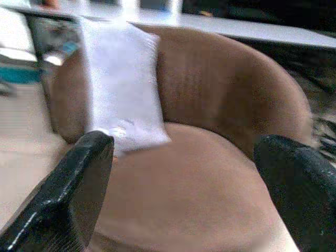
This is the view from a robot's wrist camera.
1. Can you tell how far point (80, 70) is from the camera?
26.3 in
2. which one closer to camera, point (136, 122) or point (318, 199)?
point (318, 199)
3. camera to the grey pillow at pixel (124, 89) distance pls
24.9 in
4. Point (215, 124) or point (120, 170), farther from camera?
point (215, 124)
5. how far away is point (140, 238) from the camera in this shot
19.9 in
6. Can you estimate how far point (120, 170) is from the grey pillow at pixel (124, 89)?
9.4 in
